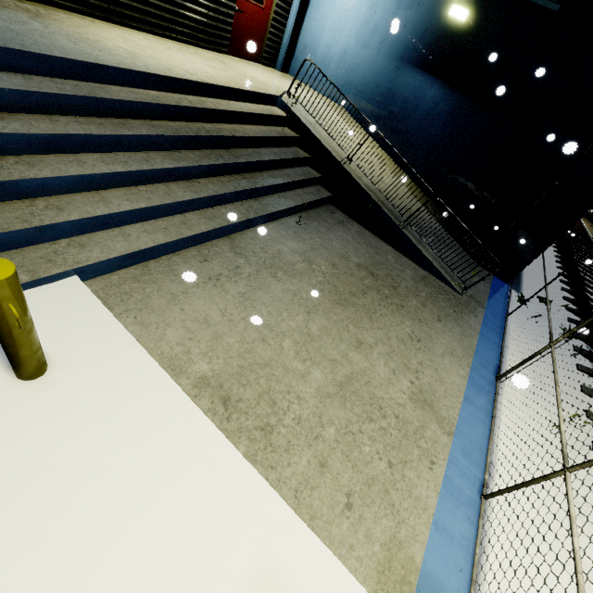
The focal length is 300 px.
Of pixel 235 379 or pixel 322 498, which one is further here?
pixel 235 379

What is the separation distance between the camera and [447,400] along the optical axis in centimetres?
429

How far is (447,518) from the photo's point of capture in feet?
10.1

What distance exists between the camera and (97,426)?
2.42m

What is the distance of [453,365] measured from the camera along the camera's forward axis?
4910 mm

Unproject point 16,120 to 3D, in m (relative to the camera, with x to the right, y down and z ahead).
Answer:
(-3.30, -2.07, 3.49)

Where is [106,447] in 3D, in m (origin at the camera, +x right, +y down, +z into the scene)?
(-1.50, 1.19, 2.34)

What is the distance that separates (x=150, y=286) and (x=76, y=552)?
8.52 feet

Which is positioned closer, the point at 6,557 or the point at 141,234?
the point at 6,557

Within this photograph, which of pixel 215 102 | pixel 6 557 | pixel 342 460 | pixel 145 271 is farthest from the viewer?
pixel 215 102

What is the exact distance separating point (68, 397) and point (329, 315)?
10.8 feet

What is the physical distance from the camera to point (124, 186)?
4.19 meters

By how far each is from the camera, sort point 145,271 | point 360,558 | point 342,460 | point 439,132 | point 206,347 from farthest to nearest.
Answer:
point 439,132
point 145,271
point 206,347
point 342,460
point 360,558

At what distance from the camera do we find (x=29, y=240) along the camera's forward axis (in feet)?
10.5

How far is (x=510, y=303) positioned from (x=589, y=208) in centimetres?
289

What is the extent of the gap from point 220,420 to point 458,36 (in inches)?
416

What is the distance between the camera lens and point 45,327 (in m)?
2.80

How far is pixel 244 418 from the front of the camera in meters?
3.04

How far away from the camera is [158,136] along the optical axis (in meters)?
4.64

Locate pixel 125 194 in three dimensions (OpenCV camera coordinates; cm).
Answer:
(-236, -141, 410)

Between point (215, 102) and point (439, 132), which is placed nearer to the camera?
point (215, 102)

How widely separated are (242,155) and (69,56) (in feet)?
9.19

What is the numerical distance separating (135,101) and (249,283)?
330 cm
